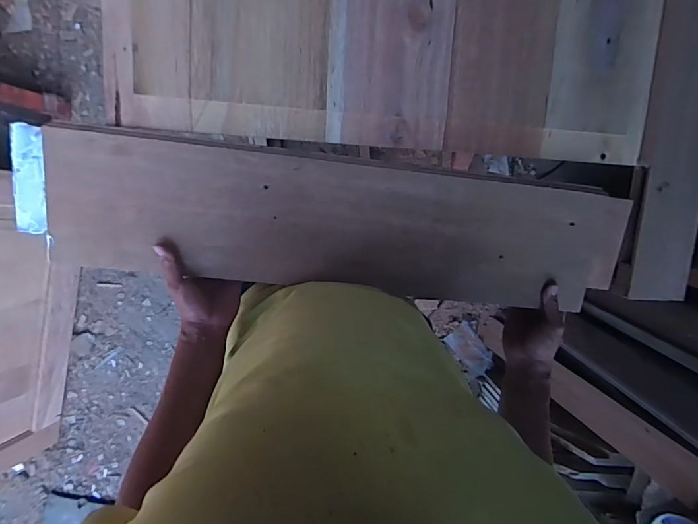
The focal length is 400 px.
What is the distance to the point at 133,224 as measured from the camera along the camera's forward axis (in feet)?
1.86

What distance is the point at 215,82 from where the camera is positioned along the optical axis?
545 mm

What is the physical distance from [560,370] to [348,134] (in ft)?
3.40

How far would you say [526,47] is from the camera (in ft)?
1.86

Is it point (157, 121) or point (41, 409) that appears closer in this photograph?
point (157, 121)

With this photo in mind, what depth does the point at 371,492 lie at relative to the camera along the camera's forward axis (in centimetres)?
23.5

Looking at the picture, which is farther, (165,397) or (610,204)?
(610,204)

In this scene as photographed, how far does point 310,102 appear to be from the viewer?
559 millimetres

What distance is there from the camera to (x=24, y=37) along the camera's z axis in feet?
4.10

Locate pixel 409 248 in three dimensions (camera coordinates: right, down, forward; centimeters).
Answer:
(9.1, -2.0, 59.4)

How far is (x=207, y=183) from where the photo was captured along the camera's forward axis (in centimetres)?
55.8

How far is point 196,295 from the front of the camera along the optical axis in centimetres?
57.3

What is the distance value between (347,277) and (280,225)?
0.420 feet

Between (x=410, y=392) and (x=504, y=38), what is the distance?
0.52 metres

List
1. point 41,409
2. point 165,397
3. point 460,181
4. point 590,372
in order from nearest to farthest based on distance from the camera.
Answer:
point 165,397 < point 460,181 < point 590,372 < point 41,409

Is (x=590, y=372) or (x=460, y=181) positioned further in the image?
(x=590, y=372)

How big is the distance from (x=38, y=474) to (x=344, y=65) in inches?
72.44

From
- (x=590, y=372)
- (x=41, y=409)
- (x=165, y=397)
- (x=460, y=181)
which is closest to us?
(x=165, y=397)

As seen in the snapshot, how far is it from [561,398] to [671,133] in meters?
0.90

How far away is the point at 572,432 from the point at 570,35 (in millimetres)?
1046

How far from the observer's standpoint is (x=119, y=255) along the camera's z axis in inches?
22.68

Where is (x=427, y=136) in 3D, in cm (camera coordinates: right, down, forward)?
(11.7, -18.6, 58.4)

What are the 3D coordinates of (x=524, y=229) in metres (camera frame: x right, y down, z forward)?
(0.261, -0.049, 0.586)
